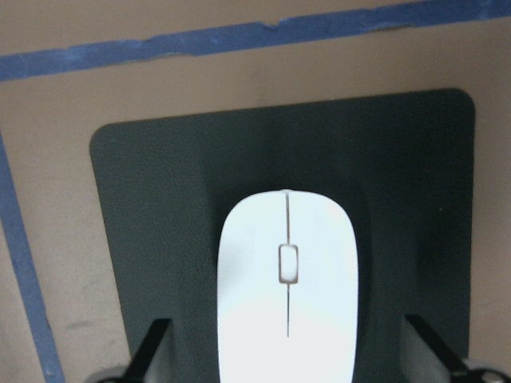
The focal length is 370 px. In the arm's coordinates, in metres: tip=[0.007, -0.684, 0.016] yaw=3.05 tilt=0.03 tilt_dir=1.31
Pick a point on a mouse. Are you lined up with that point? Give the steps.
Mouse: pixel (288, 274)
Going straight down, the gripper lands at: (284, 325)
Error right in the picture: about 0.002 m
Error up in the picture: about 0.024 m
Picture right, in the arm's axes = (cos(yaw), sin(yaw)) = (cos(3.05), sin(3.05)) = (-0.996, 0.091)
Picture up, in the arm's axes = (-sin(yaw), cos(yaw)) = (-0.091, -0.996)
Move = error right * picture right + error up * picture up = 0.002 * (-0.996, 0.091) + 0.024 * (-0.091, -0.996) = (-0.004, -0.024) m
New position = tip + move = (0.007, -0.684) + (-0.004, -0.024) = (0.003, -0.708) m
Distance to move = sqrt((-0.004)^2 + (-0.024)^2) = 0.024 m
Lined up (within 0.02 m)? 0.024 >= 0.02, so no
